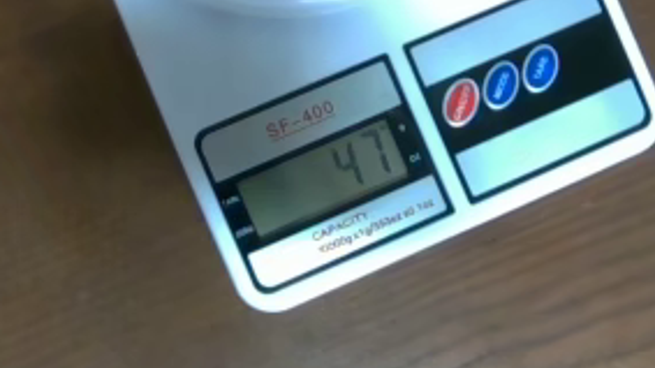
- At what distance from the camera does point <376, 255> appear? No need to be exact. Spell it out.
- Twenty-four centimetres
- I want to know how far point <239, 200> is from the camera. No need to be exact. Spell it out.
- Twenty-four centimetres
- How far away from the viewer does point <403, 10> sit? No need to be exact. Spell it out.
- Twenty-five centimetres
